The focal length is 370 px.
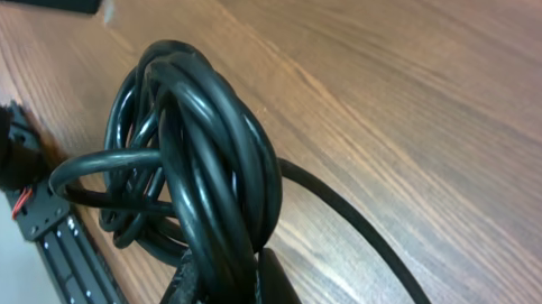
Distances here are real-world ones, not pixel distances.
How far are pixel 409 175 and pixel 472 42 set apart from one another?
8.82 inches

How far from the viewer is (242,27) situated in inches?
22.98

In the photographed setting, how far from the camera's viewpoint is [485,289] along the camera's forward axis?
0.39m

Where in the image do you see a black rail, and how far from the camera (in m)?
(69, 247), 0.438 m

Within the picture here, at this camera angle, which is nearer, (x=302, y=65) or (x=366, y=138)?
(x=366, y=138)

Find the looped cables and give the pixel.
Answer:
(193, 146)

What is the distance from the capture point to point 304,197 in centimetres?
45.1

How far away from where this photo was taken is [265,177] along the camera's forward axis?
0.305 ft

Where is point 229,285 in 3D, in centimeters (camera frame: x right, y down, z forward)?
(-0.9, 3.0, 8.3)

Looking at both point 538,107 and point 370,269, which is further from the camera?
point 538,107

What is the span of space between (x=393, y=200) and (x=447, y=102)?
15.3cm

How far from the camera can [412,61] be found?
513 mm

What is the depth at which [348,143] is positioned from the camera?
473mm

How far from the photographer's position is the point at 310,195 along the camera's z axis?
451 mm

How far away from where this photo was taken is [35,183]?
47.3 cm

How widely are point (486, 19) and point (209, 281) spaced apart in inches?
23.30

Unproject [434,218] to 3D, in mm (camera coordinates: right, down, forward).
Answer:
(181, 73, 423)

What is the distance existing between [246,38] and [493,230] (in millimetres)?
415

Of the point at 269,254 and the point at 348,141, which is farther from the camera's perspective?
the point at 348,141
